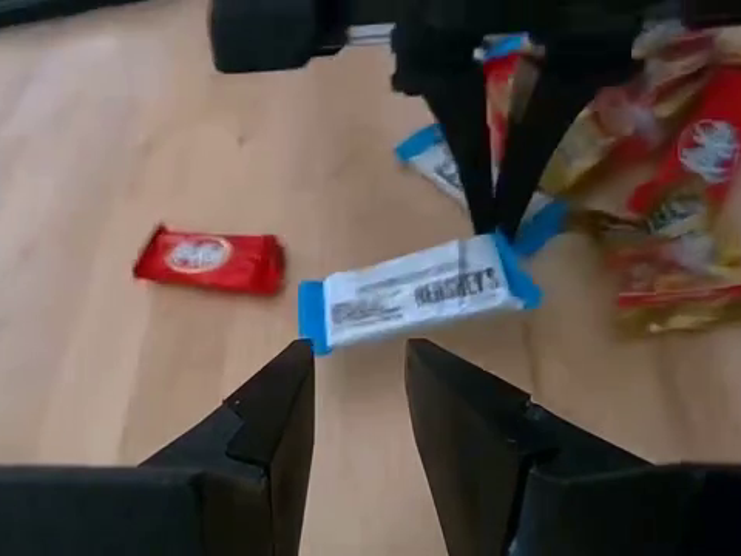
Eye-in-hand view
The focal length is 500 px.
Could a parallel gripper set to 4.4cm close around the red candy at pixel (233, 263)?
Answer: yep
